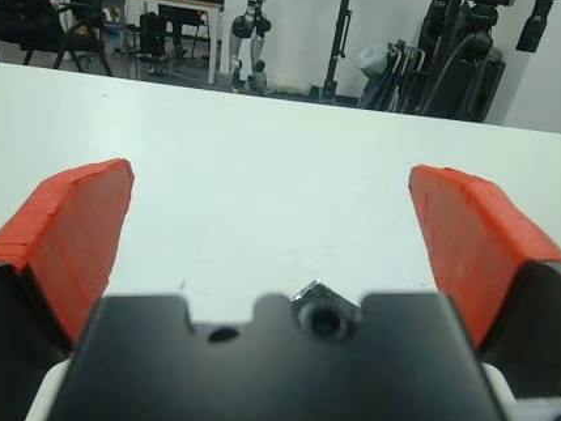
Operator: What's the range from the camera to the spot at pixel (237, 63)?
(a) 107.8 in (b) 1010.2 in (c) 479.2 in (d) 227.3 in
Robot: a
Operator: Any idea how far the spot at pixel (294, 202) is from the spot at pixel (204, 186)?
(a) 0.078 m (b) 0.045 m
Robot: a
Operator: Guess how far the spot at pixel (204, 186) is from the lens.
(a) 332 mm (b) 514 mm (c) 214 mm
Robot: a
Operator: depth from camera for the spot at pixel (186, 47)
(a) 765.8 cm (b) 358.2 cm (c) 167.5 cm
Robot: b
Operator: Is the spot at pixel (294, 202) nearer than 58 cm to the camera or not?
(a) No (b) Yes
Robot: b
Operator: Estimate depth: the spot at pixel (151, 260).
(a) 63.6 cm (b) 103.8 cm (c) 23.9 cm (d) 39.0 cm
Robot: c
